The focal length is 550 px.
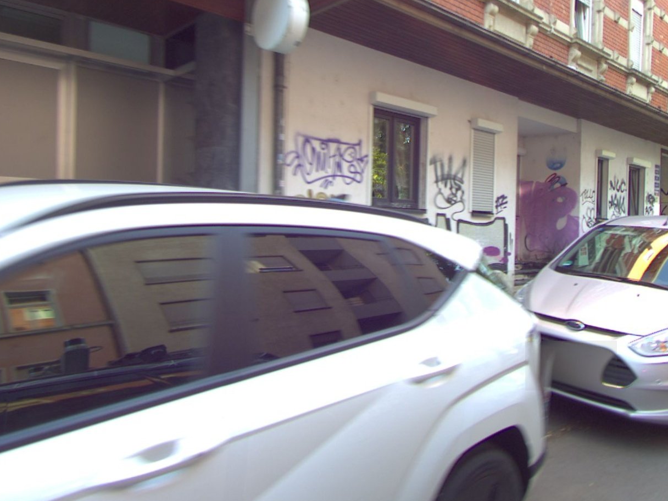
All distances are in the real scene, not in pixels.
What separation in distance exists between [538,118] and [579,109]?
104 cm

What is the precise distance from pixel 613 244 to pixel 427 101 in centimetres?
303

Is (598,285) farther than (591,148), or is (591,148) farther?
(591,148)

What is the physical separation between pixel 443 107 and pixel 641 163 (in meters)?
7.84

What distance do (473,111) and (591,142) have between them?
4203 mm

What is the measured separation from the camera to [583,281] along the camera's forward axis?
4539 mm

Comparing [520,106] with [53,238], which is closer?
[53,238]

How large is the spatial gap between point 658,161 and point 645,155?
36.7 inches

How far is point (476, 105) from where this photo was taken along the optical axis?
8250mm

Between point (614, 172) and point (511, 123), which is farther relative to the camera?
point (614, 172)

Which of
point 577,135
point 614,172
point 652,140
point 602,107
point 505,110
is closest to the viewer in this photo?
point 505,110

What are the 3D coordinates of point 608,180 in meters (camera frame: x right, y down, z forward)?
(6.00, -1.48, 11.72)

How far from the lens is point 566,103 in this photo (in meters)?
9.76

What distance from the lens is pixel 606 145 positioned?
1142 centimetres

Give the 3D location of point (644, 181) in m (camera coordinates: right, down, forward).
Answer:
(7.67, -1.64, 13.23)

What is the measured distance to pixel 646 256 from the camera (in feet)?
19.0

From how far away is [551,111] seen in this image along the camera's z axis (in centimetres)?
1001

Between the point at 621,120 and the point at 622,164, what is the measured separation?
124 centimetres

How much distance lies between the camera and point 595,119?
11039 mm

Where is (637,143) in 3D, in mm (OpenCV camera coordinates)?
(7175, -2423, 12606)

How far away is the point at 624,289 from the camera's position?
4.28 meters

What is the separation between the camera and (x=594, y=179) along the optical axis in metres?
11.1

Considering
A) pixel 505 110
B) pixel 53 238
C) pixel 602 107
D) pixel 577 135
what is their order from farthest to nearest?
1. pixel 577 135
2. pixel 602 107
3. pixel 505 110
4. pixel 53 238
